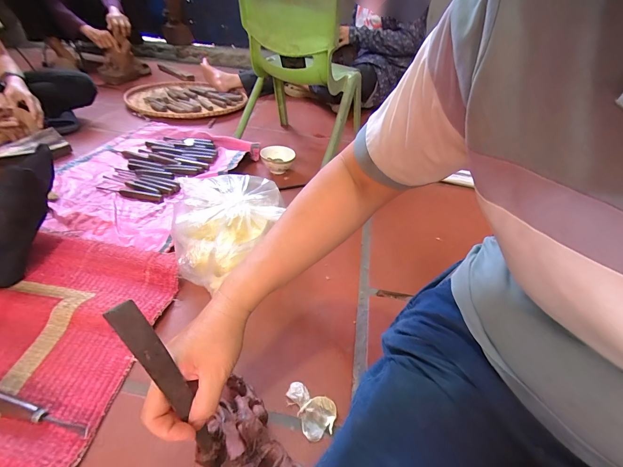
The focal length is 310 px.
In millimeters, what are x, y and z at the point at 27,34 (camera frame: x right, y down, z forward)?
(-1272, -891, 1388)

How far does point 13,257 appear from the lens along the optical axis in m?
0.55

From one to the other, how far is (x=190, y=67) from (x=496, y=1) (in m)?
1.87

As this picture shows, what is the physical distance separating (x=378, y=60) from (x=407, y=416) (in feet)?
4.48

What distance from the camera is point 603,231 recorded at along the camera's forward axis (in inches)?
7.07

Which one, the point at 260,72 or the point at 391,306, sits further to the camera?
the point at 260,72

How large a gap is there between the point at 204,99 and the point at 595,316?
1.47 meters

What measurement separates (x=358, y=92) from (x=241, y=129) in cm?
40.0

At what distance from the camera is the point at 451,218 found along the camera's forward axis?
0.78m

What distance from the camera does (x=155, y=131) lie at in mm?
1076

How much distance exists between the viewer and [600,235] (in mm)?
181

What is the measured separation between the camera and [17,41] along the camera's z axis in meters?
1.40

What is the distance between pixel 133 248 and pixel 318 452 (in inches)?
20.21

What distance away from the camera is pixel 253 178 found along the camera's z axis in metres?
0.71

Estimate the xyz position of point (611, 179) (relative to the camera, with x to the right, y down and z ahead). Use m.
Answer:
(0.165, -0.030, 0.170)

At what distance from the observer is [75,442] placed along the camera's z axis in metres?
0.39

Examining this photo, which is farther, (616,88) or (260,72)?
(260,72)

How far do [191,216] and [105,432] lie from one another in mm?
336

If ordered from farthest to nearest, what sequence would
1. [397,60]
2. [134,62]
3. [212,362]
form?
[134,62] → [397,60] → [212,362]

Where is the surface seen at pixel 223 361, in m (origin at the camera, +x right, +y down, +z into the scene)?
(-0.078, 0.114, 0.276)

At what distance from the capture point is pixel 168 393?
262 millimetres

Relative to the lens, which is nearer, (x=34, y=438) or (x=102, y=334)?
(x=34, y=438)

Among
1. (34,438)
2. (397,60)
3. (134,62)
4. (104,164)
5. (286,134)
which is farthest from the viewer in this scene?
(134,62)
